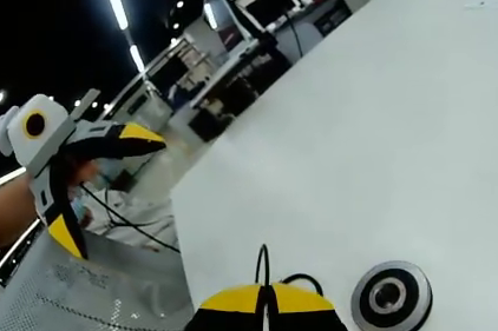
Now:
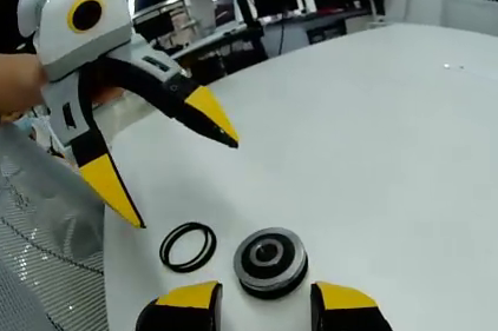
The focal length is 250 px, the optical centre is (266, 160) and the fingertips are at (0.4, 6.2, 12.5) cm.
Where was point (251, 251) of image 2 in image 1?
[370, 297]
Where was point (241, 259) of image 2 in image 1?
[359, 310]
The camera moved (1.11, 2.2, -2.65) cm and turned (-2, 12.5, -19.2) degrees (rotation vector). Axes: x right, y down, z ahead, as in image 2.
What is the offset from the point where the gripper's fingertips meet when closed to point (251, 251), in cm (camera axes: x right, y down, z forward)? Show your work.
In image 1: (370, 297)
Lens distortion: too large to triangulate
Depth by eye ≈ 13.8 cm
Right of the camera ≈ -0.8 cm
Down from the camera ≈ 5.3 cm
From the fingertips = (right, down, depth) − fingertips = (-0.8, 5.3, 13.8) − (0.4, 6.2, 12.5) = (-1.2, -0.9, 1.3) cm
Between the fingers? maybe
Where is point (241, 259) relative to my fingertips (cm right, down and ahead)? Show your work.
In image 1: (359, 310)
Lens distortion: too large to triangulate
Depth by eye ≈ 13.7 cm
Right of the camera ≈ -1.4 cm
Down from the camera ≈ 5.8 cm
From the fingertips = (right, down, depth) − fingertips = (-1.4, 5.8, 13.7) − (0.4, 6.2, 12.5) = (-1.8, -0.4, 1.2) cm
Between the fingers? maybe
